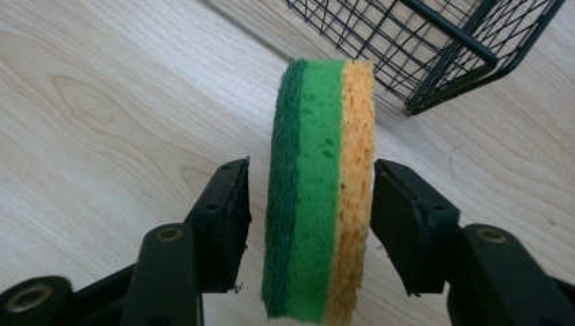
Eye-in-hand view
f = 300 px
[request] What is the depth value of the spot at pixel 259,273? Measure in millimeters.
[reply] 173 millimeters
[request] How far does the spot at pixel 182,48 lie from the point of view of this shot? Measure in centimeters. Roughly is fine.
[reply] 18 centimeters
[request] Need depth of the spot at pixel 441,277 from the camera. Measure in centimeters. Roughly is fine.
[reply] 7 centimeters
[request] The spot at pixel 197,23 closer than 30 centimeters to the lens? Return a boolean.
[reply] true
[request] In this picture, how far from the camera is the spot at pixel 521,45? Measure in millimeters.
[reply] 104 millimeters
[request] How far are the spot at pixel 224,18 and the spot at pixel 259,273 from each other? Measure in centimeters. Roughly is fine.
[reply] 16 centimeters
